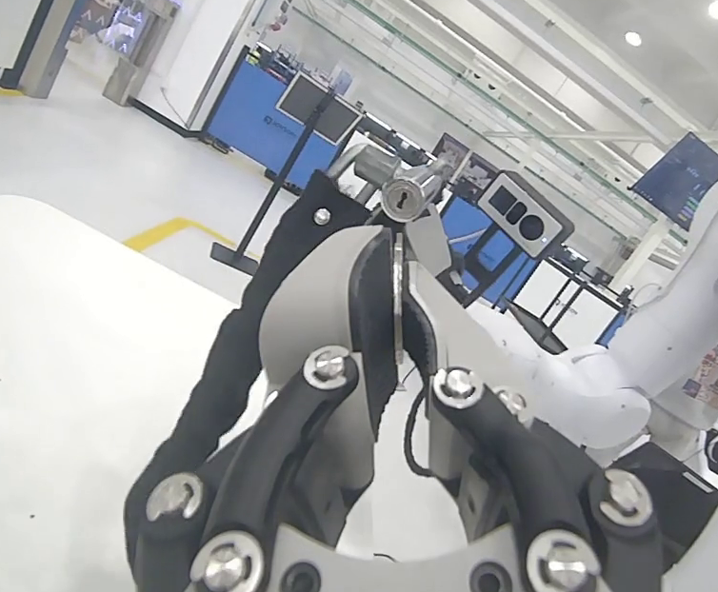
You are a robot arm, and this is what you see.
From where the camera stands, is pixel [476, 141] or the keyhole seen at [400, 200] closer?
The keyhole seen at [400, 200], it seems.
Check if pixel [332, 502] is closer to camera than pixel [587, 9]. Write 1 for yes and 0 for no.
1
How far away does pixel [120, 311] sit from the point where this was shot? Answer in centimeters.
I'd estimate 57.1 cm.
